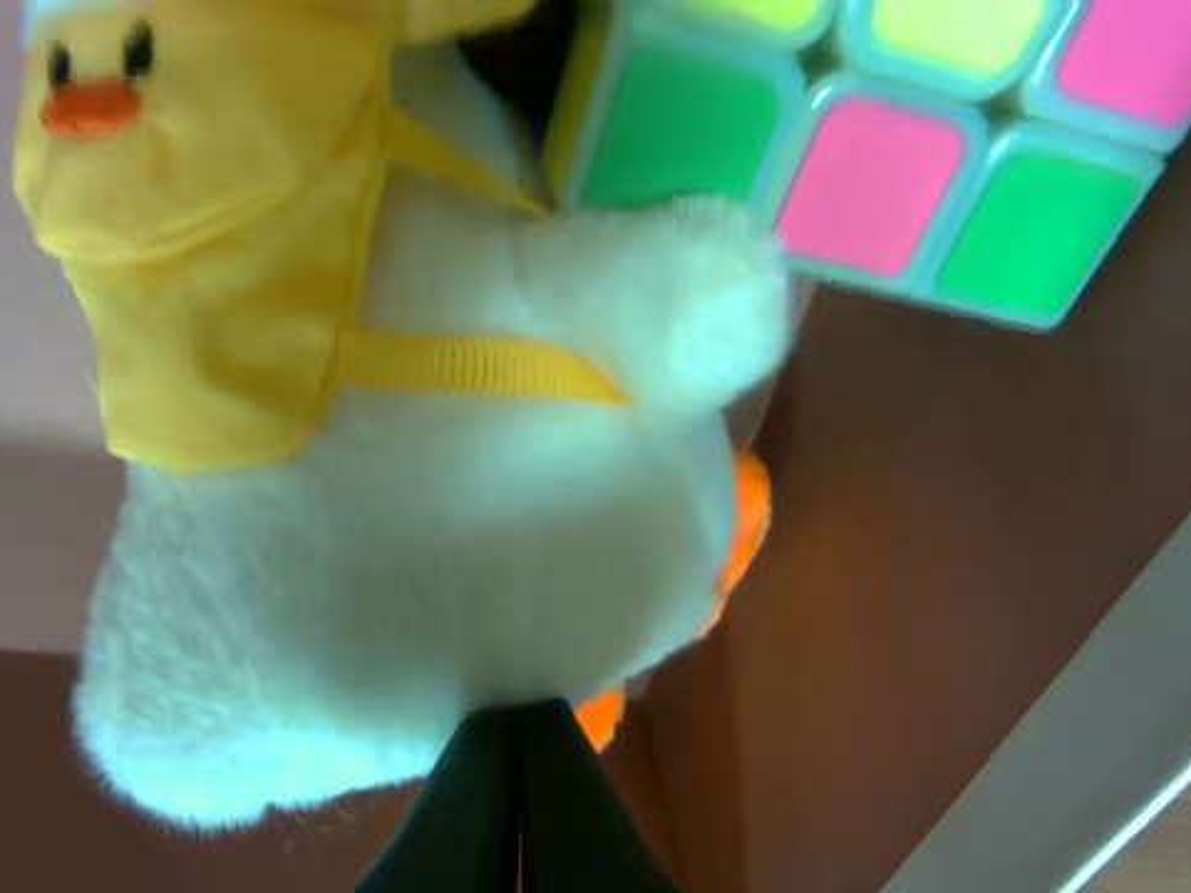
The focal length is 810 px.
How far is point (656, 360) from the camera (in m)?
0.077
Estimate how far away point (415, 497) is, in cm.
7.9
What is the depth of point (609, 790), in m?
0.069
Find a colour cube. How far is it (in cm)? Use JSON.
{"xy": [941, 135], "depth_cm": 7.0}
